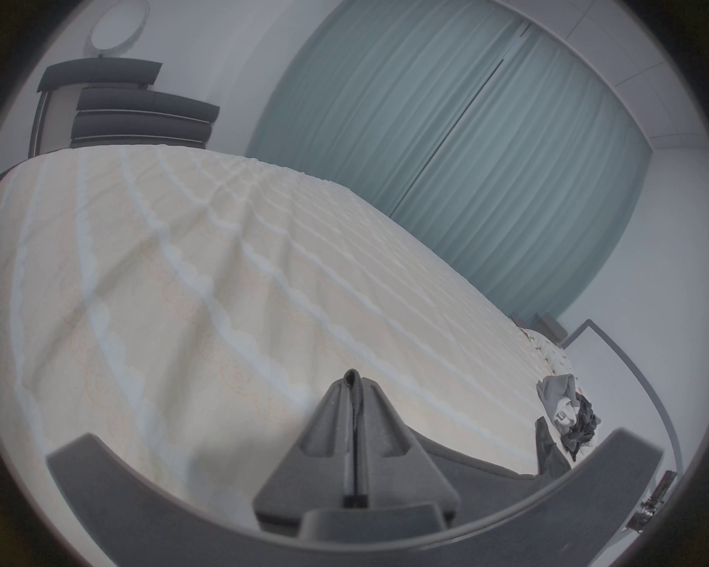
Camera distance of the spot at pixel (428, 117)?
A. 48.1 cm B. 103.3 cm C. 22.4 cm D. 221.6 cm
B. 103.3 cm
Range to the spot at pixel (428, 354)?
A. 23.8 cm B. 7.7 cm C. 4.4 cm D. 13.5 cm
A. 23.8 cm
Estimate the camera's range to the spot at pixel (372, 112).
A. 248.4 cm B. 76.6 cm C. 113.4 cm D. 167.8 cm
C. 113.4 cm
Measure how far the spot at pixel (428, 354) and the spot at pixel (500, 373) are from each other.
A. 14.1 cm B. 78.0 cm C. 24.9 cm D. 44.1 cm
C. 24.9 cm
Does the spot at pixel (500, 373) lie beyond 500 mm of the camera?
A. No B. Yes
A. No
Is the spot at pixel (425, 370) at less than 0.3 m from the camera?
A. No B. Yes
B. Yes
